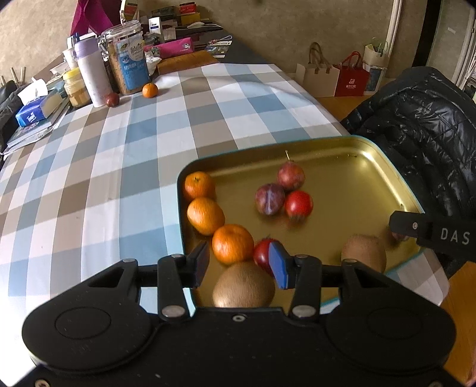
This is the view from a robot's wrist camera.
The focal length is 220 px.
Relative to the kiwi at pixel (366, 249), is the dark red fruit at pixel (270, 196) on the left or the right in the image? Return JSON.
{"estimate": "left"}
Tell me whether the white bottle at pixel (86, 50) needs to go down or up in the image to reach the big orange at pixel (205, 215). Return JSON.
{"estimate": "down"}
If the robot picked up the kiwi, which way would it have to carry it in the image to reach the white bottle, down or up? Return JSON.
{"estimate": "up"}
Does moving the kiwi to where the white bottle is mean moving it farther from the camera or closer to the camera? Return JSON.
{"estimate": "farther"}
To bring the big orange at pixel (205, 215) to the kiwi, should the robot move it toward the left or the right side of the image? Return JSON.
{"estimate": "right"}
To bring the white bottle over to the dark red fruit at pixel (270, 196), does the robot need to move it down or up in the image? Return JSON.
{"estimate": "down"}
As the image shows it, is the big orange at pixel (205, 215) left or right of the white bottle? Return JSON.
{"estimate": "right"}
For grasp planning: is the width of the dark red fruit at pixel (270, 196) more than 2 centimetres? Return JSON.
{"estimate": true}
